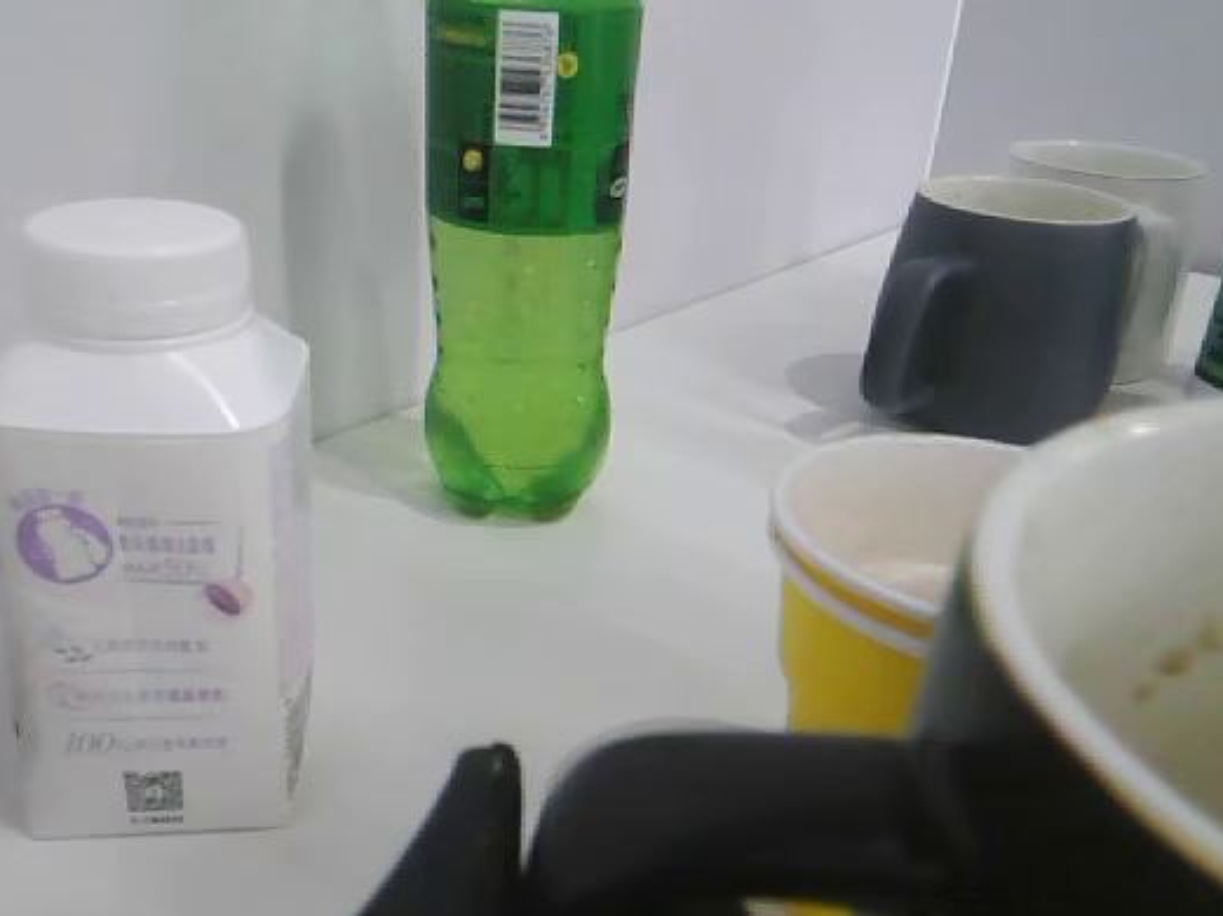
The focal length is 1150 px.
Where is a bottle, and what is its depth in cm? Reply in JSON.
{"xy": [529, 81], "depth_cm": 30.4}
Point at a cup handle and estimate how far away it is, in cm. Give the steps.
Position in the image: (900, 374)
Edges: (885, 411), (936, 258)
Size in pixels = √((936 − 885)² + (411 − 258)²) = 161 px
Real size ≈ 5.6 cm
Distance from the camera = focal length × real size ÷ size in pixels = 1150 × 5.6 ÷ 161 = 40.0 cm
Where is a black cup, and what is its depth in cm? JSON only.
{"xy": [998, 322], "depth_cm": 41.7}
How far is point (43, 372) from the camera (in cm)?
20.3
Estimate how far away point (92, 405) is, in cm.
20.1
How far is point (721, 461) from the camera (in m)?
0.418
